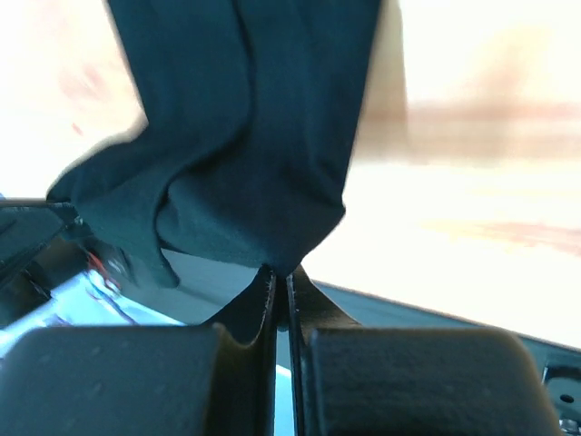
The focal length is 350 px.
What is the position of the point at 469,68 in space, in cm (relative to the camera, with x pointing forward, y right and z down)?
(15.1, 8.0, -6.4)

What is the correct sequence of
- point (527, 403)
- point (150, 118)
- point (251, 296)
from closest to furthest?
point (527, 403) → point (251, 296) → point (150, 118)

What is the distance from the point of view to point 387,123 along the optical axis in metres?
0.182

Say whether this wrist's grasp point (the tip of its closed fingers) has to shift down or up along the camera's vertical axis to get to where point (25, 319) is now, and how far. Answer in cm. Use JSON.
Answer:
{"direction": "down", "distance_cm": 9.4}

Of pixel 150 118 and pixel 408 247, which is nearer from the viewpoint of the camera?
pixel 408 247

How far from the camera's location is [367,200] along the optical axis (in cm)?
21.0

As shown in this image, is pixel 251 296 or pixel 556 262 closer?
pixel 251 296

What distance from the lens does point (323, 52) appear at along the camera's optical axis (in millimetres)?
177

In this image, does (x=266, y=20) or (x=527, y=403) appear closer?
(x=527, y=403)

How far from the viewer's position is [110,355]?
3.2cm

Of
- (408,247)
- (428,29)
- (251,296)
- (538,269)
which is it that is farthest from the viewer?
(408,247)

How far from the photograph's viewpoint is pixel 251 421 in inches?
2.37

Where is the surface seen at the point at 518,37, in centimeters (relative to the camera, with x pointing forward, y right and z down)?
(13.7, 9.2, -7.1)

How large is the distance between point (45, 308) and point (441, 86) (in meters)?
0.465

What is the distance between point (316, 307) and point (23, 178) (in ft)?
1.894

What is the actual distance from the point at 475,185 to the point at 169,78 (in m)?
0.204

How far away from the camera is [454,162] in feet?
0.567

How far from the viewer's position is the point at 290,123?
20.2 centimetres

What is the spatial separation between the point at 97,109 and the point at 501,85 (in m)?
0.320

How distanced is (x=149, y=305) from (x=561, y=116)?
45.0 cm

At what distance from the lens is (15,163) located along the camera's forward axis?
1.624 ft

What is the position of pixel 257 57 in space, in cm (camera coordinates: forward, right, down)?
(20.1, -1.7, -9.1)

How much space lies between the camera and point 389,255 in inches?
8.63

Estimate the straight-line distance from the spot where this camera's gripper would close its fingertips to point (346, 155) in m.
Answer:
0.077

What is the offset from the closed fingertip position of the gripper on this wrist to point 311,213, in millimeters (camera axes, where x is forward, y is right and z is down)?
(45, 15, -22)

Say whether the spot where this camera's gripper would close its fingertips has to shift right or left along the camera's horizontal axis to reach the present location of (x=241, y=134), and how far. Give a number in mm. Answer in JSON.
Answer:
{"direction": "left", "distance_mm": 27}

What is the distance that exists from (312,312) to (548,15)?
0.464 ft
